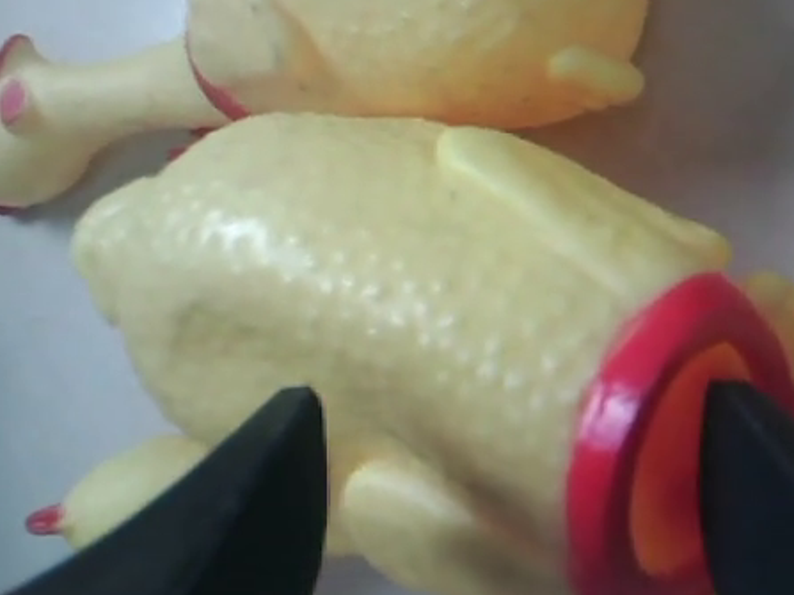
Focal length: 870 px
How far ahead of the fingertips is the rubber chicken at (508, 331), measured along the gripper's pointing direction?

10 millimeters

